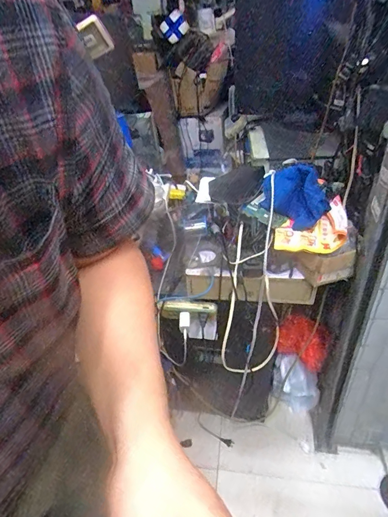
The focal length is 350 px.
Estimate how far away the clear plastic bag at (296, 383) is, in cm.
128.6
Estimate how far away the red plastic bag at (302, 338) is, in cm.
120.8
